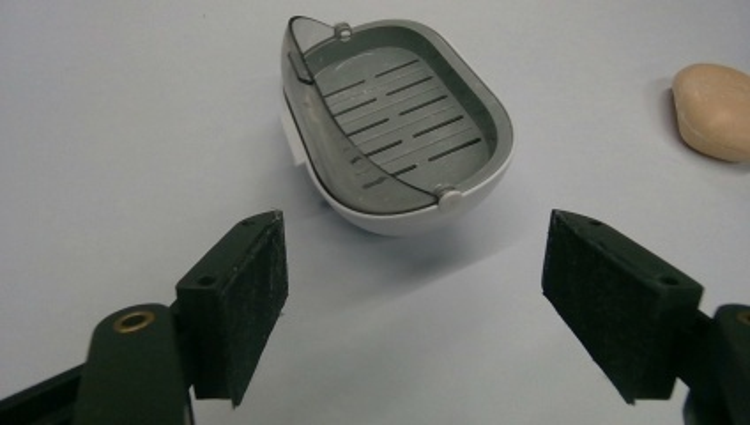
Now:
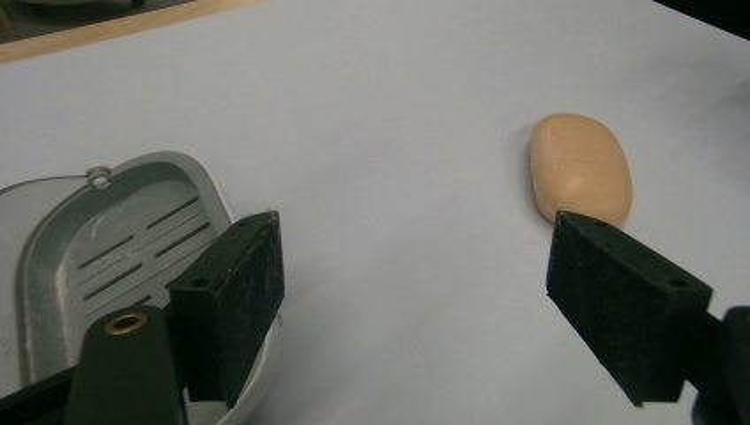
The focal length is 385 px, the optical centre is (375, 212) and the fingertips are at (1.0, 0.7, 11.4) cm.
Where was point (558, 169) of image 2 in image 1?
[707, 100]
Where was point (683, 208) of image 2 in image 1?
out of view
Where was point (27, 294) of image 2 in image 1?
[295, 103]
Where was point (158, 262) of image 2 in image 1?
[390, 98]
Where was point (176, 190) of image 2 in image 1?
[400, 52]
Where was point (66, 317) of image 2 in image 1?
[322, 126]
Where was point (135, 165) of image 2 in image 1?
[374, 26]
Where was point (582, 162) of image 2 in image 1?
[731, 96]
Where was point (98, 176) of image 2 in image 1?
[345, 29]
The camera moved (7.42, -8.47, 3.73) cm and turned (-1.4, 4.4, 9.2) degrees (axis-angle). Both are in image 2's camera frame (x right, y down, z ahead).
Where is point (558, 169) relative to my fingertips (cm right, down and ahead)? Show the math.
Same point in image 1: (707, 100)
Lens distortion: small
Without the rotation = (707, 100) rotated by (1.4, -4.4, -9.2) degrees = (640, 50)
Shift in y = 50 - 169 = -119 px
Pixels from centre = 50 - 212 = -162 px
Depth = (focal length * move down - pixels from centre * move ahead) / shift = (385 * (-8.47) - (-162) * 3.73) / (-119) = (-3260.95 - (-604.26)) / (-119) = -2656.69 / (-119) = 22.3 cm
Right of the camera = (x - centre x) * depth / focal length = (558 - 375) * 22.3 / 385 = 10.6 cm
Down from the camera = (y - centre y) * depth / focal length = (169 - 212) * 22.3 / 385 = -2.5 cm
From the fingertips = (right, down, depth) - fingertips = (10.6, -2.5, 22.3) - (1.0, 0.7, 11.4) = (9.6, -3.2, 10.9) cm
Between the fingers? no
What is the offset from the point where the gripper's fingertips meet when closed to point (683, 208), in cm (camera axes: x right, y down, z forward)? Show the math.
Same point in image 1: out of view, so can't triangulate
Estimated depth ≈ 24.0 cm
Right of the camera ≈ 19.4 cm
Down from the camera ≈ -0.3 cm
From the fingertips = (right, down, depth) - fingertips = (19.4, -0.3, 24.0) - (1.0, 0.7, 11.4) = (18.4, -1.0, 12.6) cm
Between the fingers? no
